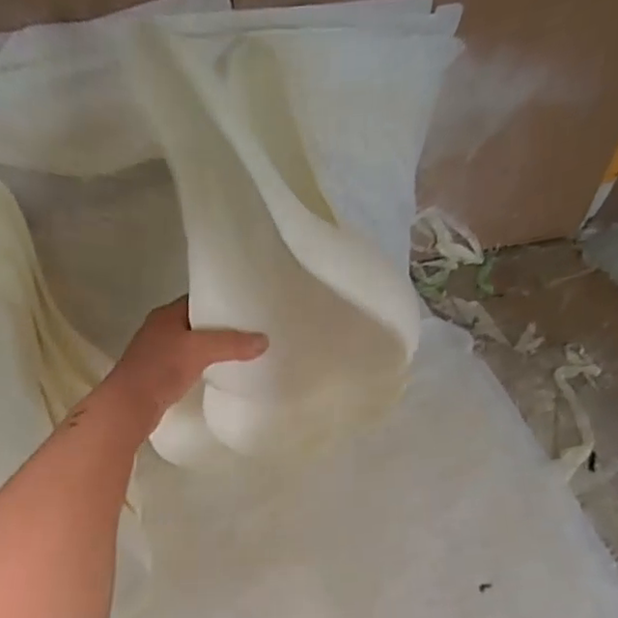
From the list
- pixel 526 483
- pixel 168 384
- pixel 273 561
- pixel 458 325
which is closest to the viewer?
pixel 168 384

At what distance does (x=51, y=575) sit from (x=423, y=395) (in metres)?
0.421

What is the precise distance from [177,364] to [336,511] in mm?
224

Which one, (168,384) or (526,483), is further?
(526,483)

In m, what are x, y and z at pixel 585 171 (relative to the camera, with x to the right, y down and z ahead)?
(0.305, -0.151, 0.695)

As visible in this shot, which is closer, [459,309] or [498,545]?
[498,545]

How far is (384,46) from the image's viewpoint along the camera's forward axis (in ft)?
1.682

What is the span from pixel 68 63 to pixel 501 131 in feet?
1.323

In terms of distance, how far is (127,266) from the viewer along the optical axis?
61.5cm

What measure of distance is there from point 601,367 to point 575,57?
304 millimetres

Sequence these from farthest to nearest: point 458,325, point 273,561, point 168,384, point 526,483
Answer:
point 458,325 → point 526,483 → point 273,561 → point 168,384

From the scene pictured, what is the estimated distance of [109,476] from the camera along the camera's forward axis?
0.345m

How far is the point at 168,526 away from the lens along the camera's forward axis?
1.659ft

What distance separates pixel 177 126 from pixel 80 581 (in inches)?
10.60

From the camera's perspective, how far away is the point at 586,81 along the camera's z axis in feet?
1.974

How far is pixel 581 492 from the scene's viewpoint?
1.874ft

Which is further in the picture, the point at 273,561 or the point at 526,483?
the point at 526,483

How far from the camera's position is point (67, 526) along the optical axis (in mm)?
300

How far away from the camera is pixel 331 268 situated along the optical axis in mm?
365

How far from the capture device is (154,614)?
468 mm

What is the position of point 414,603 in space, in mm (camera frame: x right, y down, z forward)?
(86, 238, 511)

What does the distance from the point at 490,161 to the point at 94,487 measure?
19.75 inches

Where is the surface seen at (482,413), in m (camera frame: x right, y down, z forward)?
(0.168, 0.102, 0.613)
